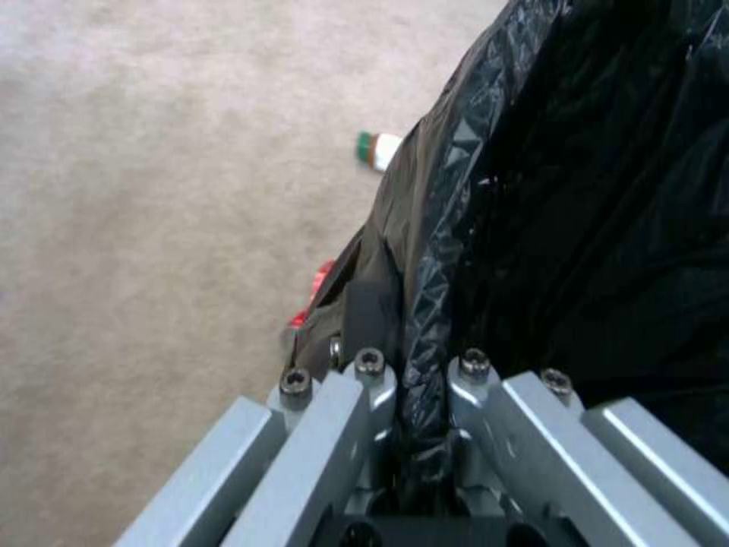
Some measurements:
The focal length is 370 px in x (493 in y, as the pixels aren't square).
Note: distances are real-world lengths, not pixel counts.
straight-line distance point (160,204) to point (291,178): 22 cm.
point (130,294) / point (64,91) distance: 43 cm.
measured depth of point (106,250): 55 cm.
farther item, point (64,91) vs point (160,204): Point (64,91).
